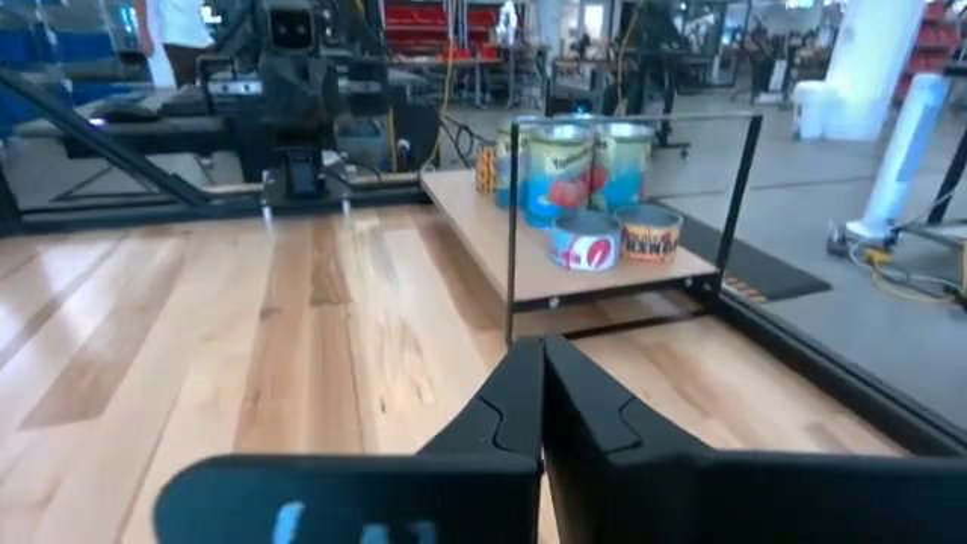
| the can near (562,142) fingertip range | 0.412 m |
